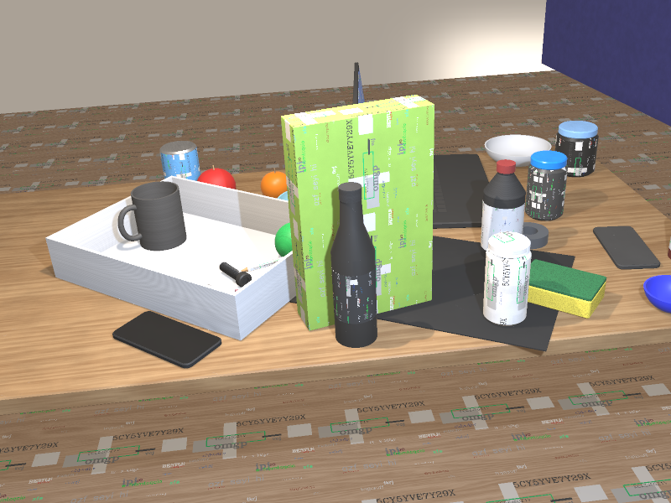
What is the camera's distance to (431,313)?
1093 millimetres

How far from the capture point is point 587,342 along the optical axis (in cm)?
103.0

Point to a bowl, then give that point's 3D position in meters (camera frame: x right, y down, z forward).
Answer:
[515, 147], at (0.406, -0.234, 1.660)

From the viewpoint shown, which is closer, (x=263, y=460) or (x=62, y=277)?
(x=62, y=277)

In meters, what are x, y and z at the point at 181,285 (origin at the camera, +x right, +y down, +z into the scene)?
(-0.224, 0.049, 1.073)

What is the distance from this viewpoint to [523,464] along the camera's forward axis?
2077mm

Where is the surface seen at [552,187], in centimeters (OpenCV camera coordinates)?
(38.7, -11.4, 131.3)

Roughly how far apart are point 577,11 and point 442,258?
15.660 ft

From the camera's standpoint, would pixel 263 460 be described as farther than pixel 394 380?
No

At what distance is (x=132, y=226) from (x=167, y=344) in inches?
15.60

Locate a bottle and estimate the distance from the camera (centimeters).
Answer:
(502, 204), 117.1 centimeters

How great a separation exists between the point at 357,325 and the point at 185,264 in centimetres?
38.9

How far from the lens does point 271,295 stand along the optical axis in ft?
3.597

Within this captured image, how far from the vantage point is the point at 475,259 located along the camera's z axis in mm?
1232

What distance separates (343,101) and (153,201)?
4204mm

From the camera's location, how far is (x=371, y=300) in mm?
1003

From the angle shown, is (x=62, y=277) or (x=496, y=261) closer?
(x=496, y=261)

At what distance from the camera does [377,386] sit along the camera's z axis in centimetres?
241.7

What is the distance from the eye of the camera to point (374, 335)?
1034 millimetres
